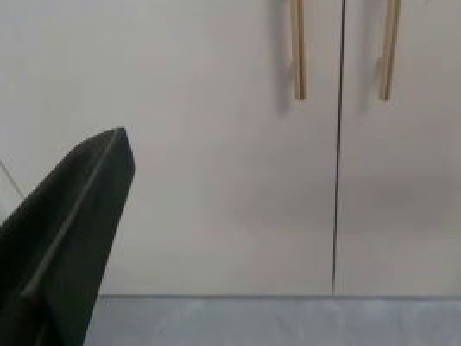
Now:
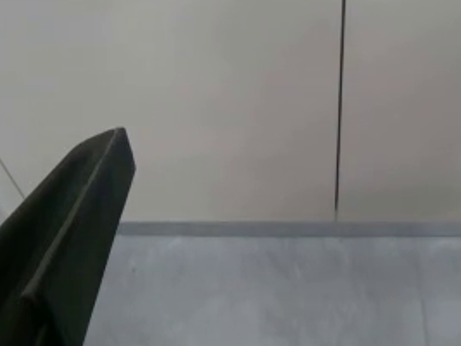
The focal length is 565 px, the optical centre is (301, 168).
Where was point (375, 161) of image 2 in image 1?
[365, 256]
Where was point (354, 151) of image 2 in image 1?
[348, 249]
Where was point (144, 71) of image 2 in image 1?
[183, 199]
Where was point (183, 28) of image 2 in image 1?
[216, 173]
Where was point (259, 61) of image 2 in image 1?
[274, 193]
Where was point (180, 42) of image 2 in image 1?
[212, 181]
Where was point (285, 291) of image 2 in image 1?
out of view
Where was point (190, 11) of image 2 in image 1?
[222, 163]
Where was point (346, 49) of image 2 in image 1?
[341, 186]
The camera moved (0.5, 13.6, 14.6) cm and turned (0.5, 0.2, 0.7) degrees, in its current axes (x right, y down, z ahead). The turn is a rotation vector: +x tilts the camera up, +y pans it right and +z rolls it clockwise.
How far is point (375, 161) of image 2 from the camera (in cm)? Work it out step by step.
Match in image 1: (365, 256)
Lens distortion: small
Without the rotation = (365, 256) rotated by (-0.5, -0.2, -0.7) degrees = (364, 260)
Shift in y = 260 - 161 = 99 px
Pixels from centre = 260 - 168 = 92 px
Depth = (focal length × move down - pixels from centre × move ahead) / shift = (565 × 13.6 - 92 × 14.6) / 99 = (7684 - 1343.2) / 99 = 6340.8 / 99 = 64.0 cm
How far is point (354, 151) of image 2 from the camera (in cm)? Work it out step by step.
Match in image 1: (348, 249)
Lens distortion: small
Without the rotation = (348, 249) rotated by (-0.5, -0.2, -0.7) degrees = (347, 253)
Shift in y = 253 - 151 = 102 px
Pixels from centre = 253 - 168 = 85 px
Depth = (focal length × move down - pixels from centre × move ahead) / shift = (565 × 13.6 - 85 × 14.6) / 102 = (7684 - 1241) / 102 = 6443 / 102 = 63.2 cm
